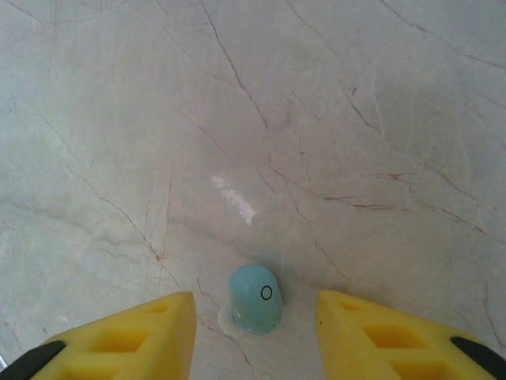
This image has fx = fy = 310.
Depth reading at the light blue earbud @ (254,305)? Measure in millimetres.
91

